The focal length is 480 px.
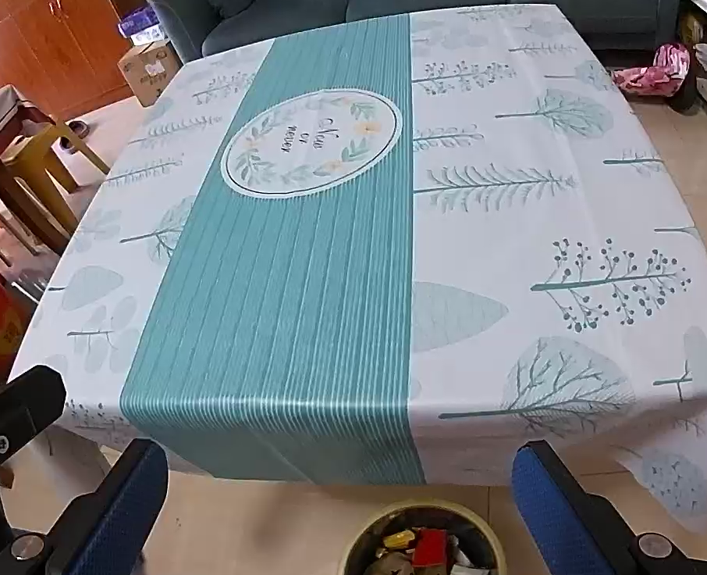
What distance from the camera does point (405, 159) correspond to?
0.452 m

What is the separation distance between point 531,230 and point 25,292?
187.7 centimetres

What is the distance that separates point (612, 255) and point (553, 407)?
136 mm

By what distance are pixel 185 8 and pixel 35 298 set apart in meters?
1.277

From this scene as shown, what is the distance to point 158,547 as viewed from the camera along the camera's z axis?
0.896m

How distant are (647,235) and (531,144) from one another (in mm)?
148

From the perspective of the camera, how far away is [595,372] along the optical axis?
0.924 feet

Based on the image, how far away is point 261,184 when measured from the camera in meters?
0.480

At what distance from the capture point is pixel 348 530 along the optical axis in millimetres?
858

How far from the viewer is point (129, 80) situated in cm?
217.4

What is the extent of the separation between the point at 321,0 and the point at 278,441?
1.838 metres

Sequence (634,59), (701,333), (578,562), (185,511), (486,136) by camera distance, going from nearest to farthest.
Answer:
(578,562)
(701,333)
(486,136)
(185,511)
(634,59)

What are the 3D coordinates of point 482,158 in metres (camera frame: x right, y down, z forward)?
(0.121, -0.122, 0.430)

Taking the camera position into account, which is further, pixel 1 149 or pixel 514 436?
pixel 1 149

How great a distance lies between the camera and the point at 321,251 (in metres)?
0.399

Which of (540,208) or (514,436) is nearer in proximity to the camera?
(514,436)

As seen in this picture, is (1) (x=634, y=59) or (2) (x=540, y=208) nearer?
(2) (x=540, y=208)

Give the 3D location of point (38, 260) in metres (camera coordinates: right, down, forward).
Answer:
(-1.306, -0.135, 1.689)

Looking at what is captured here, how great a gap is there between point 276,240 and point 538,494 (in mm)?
351

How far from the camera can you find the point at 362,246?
1.289 feet

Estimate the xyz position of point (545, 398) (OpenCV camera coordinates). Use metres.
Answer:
(0.121, 0.068, 0.280)

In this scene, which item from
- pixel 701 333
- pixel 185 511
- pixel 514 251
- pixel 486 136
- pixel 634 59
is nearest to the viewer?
pixel 701 333

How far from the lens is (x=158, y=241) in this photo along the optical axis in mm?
465
